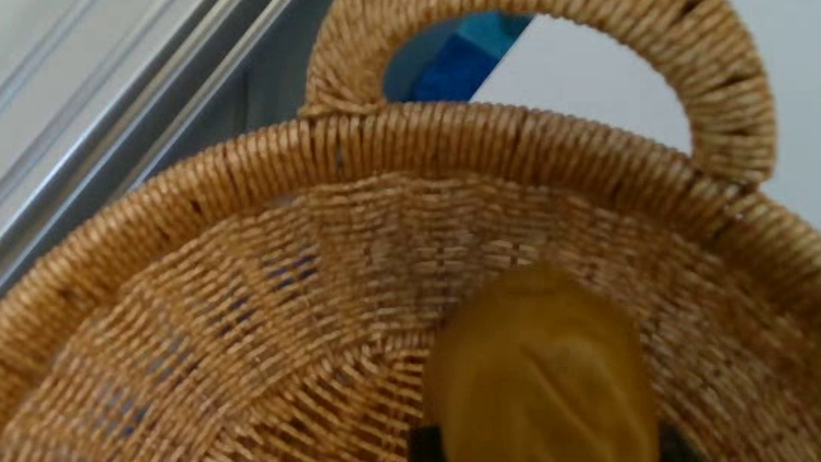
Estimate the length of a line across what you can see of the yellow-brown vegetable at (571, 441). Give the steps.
Physical size ~ 3.8 cm
Endpoints: (443, 444), (659, 440)
Size in pixels = sqrt((659 - 443)**2 + (444 - 440)**2) = 216 px
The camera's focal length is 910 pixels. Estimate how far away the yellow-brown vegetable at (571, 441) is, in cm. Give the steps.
Depth = focal length * physical size / size in pixels = 910 * 3.8 / 216 = 16.0 cm
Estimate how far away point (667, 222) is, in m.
0.235
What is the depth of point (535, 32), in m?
0.344
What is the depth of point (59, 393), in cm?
25.4
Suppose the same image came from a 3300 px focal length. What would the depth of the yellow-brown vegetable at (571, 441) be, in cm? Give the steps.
Depth = focal length * physical size / size in pixels = 3300 * 3.8 / 216 = 58.1 cm
